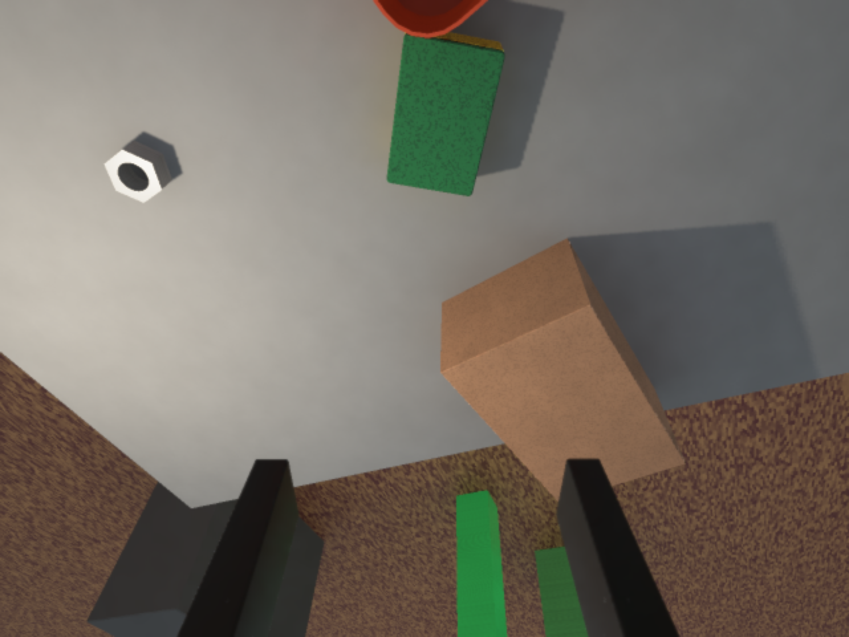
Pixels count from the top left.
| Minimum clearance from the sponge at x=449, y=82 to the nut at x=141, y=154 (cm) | 18.6 |
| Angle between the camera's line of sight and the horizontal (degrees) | 51 |
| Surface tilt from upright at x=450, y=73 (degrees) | 90 |
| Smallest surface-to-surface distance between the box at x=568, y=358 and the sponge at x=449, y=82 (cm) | 9.4 |
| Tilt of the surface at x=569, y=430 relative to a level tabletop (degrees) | 0 |
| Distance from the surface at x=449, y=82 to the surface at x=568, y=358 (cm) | 22.4 |
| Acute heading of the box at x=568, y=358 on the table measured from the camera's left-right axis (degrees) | 56 |
